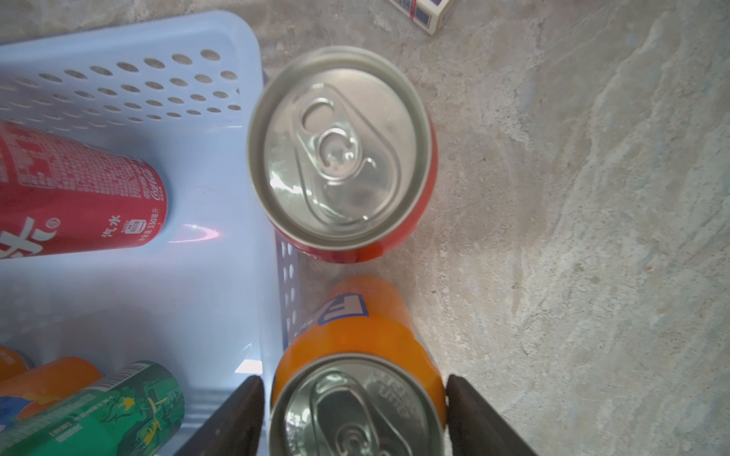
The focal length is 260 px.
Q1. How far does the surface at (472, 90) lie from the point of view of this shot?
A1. 0.176 meters

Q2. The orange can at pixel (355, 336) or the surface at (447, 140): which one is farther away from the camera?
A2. the surface at (447, 140)

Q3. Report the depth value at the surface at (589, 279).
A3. 0.175 meters

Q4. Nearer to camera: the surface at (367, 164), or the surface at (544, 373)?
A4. the surface at (367, 164)

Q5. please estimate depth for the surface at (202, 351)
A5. 0.208 meters

